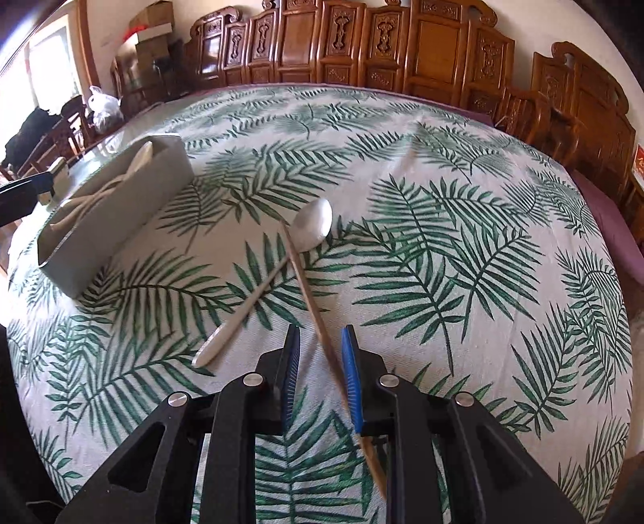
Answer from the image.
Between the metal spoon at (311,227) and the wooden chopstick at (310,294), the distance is 5 cm.
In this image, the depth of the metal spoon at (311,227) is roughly 17 cm.
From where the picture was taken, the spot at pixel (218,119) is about 38 cm away.
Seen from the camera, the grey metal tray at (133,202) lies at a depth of 18 cm.
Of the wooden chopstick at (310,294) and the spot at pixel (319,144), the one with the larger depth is the spot at pixel (319,144).
